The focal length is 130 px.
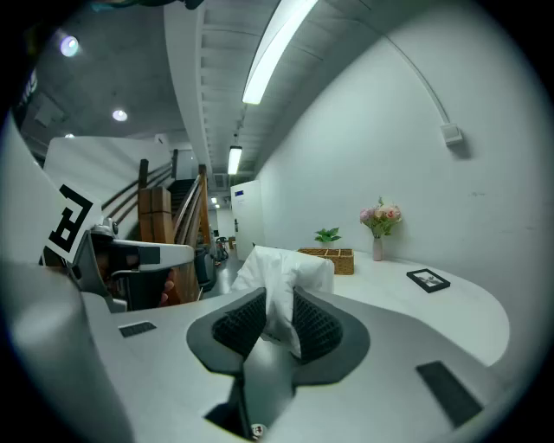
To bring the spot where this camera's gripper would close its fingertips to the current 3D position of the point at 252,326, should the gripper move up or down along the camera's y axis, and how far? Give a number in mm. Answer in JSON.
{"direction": "down", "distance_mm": 27}

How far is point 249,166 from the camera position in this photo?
366.3cm

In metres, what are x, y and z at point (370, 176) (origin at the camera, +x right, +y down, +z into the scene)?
(0.610, -0.313, 0.752)

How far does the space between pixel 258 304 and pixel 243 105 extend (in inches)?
93.74

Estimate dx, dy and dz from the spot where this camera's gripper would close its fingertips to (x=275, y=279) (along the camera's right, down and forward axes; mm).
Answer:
(3, -2, 6)

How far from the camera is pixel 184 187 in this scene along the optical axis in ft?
12.567

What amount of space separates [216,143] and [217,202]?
2441 mm

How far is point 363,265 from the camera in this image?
65.6 centimetres

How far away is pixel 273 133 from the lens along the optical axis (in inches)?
85.28

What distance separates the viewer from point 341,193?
101.5 centimetres

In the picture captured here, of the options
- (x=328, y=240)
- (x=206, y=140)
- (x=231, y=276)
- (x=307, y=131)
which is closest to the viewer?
(x=328, y=240)

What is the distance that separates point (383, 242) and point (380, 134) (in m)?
0.693

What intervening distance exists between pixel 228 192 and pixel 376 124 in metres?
4.511

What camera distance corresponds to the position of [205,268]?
6.694 feet

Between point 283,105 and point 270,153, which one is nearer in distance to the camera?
point 283,105

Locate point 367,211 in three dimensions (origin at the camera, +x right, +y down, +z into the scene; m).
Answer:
(0.486, -0.066, 0.651)

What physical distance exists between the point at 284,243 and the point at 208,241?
71.97 inches

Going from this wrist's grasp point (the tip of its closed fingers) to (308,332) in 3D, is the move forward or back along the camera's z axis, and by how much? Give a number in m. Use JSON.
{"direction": "back", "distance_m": 0.027}

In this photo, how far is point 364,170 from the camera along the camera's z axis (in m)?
0.785

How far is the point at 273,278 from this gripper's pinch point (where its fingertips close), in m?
0.008

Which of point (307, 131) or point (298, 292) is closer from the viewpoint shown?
point (298, 292)

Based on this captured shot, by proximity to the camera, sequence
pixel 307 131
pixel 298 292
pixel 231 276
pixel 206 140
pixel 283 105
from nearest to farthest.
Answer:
pixel 298 292
pixel 307 131
pixel 283 105
pixel 206 140
pixel 231 276

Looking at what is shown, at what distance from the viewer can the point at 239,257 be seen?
3.604 m

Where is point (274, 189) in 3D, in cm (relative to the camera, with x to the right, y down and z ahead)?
(-9.8, -63.3, 236.6)

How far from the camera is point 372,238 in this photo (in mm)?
790

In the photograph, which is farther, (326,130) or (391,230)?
(326,130)

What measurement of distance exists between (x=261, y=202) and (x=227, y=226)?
1.905 meters
